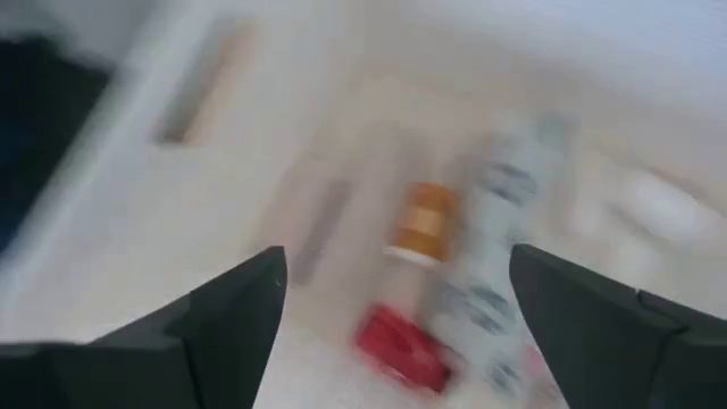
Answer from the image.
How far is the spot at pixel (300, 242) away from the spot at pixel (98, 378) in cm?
30.8
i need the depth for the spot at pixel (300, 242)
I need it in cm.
35.3
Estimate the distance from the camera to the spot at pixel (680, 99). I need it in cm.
32.7
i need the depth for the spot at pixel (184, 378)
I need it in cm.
6.3
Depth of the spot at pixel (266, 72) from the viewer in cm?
38.8
